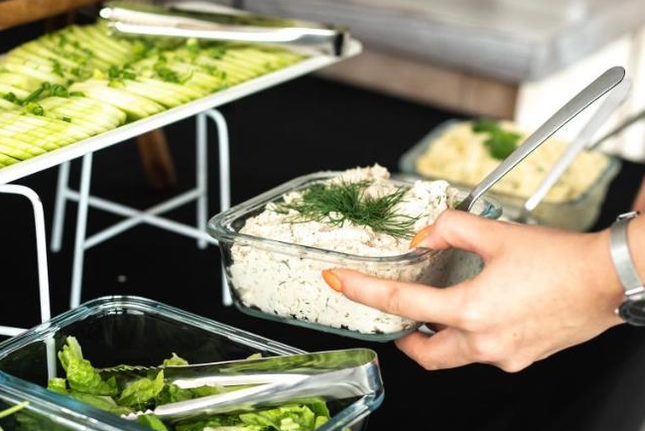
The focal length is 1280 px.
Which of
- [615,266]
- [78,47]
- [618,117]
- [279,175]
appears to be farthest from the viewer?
[618,117]

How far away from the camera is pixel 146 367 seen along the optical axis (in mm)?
1016

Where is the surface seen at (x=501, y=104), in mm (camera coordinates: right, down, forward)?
(288, -178, 2087)

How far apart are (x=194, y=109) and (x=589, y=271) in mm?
484

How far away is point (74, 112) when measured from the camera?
1.20m

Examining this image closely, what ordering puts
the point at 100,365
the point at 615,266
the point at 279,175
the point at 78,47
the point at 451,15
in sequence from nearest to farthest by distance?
the point at 615,266 < the point at 100,365 < the point at 78,47 < the point at 279,175 < the point at 451,15

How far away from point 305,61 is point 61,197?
320 millimetres

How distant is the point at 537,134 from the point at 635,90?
1.51 metres

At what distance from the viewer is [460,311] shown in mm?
903

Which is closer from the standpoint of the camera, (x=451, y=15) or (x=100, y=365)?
(x=100, y=365)

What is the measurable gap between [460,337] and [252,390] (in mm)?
160

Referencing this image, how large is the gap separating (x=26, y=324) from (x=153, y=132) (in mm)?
380

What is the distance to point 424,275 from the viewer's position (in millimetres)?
1078

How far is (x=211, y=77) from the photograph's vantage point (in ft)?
4.36

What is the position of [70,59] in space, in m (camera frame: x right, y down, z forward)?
(-0.27, -0.17, 1.38)

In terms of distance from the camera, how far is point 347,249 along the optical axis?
3.53 feet

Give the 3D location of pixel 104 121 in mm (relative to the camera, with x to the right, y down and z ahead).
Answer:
(-203, -87, 1196)

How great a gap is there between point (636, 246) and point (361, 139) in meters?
1.02

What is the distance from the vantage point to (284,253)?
1.08 meters

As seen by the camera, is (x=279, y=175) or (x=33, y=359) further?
(x=279, y=175)

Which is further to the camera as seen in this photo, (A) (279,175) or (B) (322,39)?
(A) (279,175)

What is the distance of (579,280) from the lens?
88 cm

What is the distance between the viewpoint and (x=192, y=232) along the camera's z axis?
1451mm
